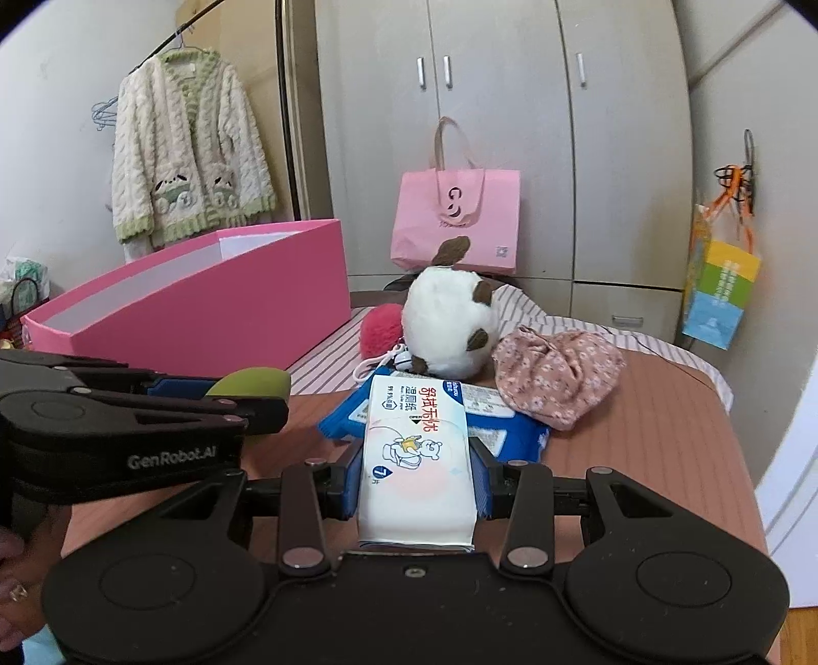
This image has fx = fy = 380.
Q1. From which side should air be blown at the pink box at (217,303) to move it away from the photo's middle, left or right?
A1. Right

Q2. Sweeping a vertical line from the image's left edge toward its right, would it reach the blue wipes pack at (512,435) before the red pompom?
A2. No

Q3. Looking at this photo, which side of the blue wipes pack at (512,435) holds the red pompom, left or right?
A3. Left

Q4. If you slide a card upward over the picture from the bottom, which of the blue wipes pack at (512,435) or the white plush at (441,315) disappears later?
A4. The white plush

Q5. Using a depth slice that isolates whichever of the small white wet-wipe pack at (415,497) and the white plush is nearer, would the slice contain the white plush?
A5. No

